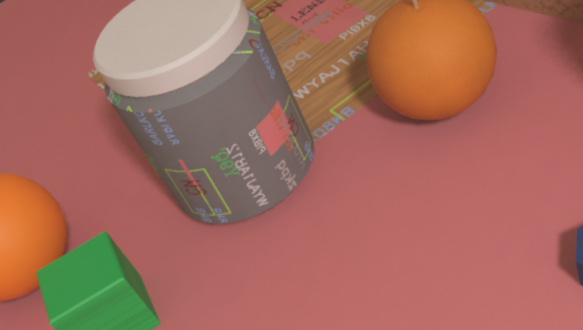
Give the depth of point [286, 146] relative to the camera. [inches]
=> 17.4 in
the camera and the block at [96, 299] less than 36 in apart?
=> yes
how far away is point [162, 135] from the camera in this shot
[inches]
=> 16.3 in
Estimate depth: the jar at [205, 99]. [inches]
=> 15.7 in
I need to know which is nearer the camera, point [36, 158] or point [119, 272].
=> point [119, 272]
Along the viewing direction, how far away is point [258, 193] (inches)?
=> 17.4 in
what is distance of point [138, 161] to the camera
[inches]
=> 21.1 in
